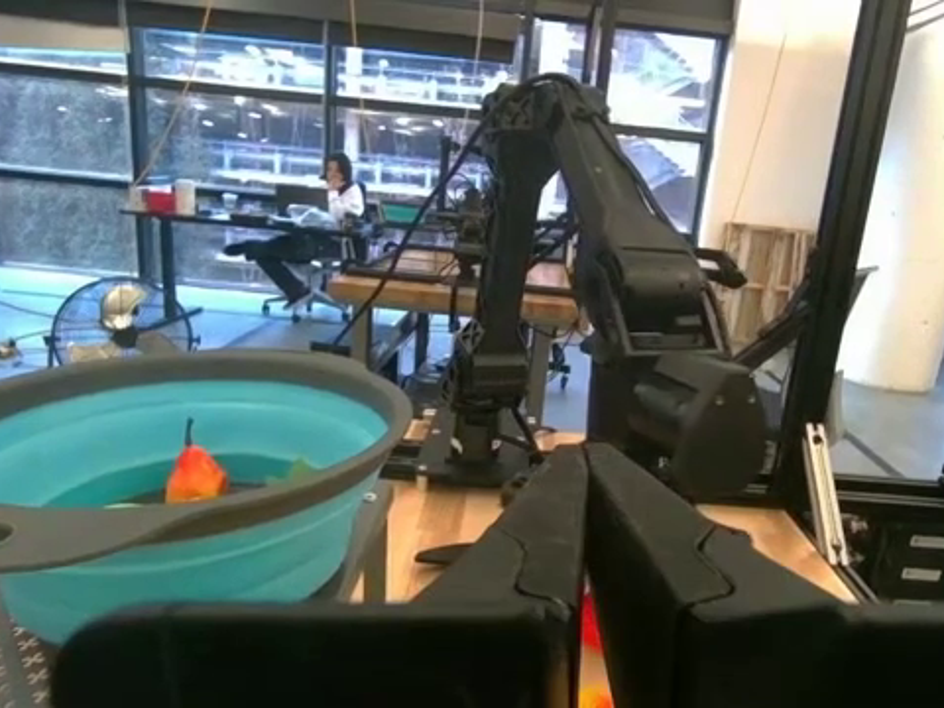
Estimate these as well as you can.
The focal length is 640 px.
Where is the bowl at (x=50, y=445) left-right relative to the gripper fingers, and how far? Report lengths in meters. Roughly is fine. 0.24 to the left
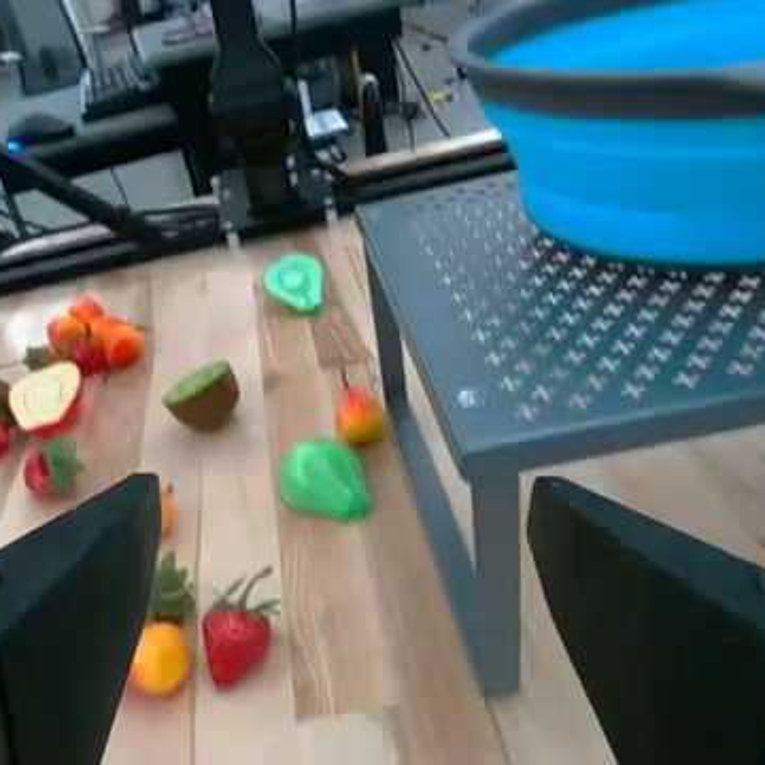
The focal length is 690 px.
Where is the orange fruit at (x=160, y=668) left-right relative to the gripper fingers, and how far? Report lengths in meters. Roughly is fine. 0.06 to the left
